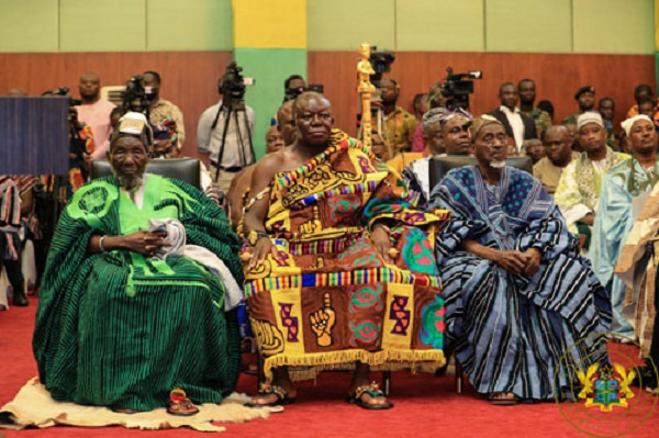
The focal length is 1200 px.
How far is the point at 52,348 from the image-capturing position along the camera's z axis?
5.47 meters

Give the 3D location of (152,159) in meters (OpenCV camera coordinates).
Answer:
(-0.96, -0.32, 6.50)

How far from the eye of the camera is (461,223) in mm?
5895

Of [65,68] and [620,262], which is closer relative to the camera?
[620,262]

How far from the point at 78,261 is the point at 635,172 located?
3.62m

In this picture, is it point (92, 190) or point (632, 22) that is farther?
point (632, 22)

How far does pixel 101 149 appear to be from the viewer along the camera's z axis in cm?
1007

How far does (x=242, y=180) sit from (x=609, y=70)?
7565mm

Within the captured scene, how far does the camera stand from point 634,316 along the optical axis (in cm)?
646

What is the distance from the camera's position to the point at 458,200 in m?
5.98

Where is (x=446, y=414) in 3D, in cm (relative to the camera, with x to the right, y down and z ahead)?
(51, 85, 521)

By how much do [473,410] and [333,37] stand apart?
853 centimetres

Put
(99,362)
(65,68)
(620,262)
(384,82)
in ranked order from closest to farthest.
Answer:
1. (99,362)
2. (620,262)
3. (384,82)
4. (65,68)

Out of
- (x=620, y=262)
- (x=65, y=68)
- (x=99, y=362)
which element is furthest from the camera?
(x=65, y=68)

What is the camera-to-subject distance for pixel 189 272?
536cm

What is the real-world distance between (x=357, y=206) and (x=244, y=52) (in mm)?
6854

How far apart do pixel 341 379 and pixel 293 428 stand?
1.30 meters

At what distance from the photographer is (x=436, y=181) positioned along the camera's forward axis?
6500mm

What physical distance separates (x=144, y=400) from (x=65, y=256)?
0.81 metres

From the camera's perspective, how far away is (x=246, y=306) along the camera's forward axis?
556 centimetres

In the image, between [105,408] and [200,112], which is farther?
[200,112]

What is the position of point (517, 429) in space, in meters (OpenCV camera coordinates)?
(0.77, 0.86, 4.88)

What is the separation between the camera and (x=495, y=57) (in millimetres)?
13617
